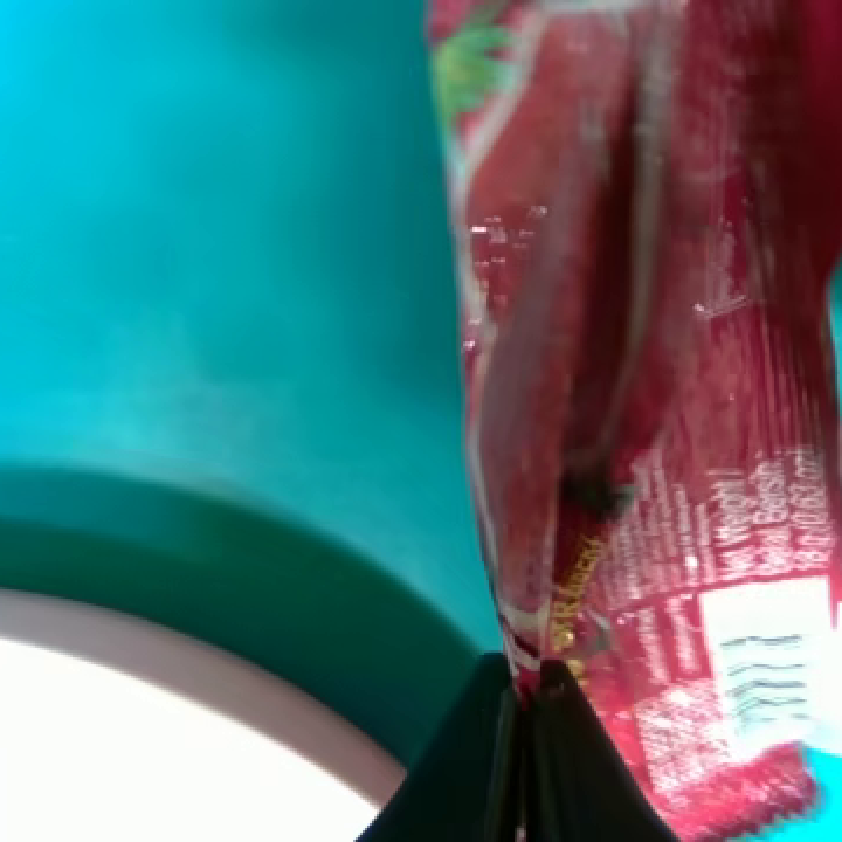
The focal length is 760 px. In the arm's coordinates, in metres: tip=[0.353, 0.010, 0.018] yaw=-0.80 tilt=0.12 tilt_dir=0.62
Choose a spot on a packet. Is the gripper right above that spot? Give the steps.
Packet: at (653, 118)
Where the gripper would land: (515, 590)
Gap right in the picture ≈ 0.015 m
Gap up in the picture ≈ 0.067 m
Picture right, in the arm's axes = (cos(yaw), sin(yaw)) = (cos(-0.80), sin(-0.80)) = (0.697, -0.717)
Picture up, in the arm's axes = (-sin(yaw), cos(yaw)) = (0.717, 0.697)
Move = gap right · picture right + gap up · picture up = 0.015 · (0.697, -0.717) + 0.067 · (0.717, 0.697) = (0.058, 0.036) m
New position = tip + move = (0.353, 0.010) + (0.058, 0.036) = (0.411, 0.046) m
Distance to move = √(0.058² + 0.036²) = 0.068 m
Lined up (within 0.02 m)? 0.068 ≥ 0.02, so no
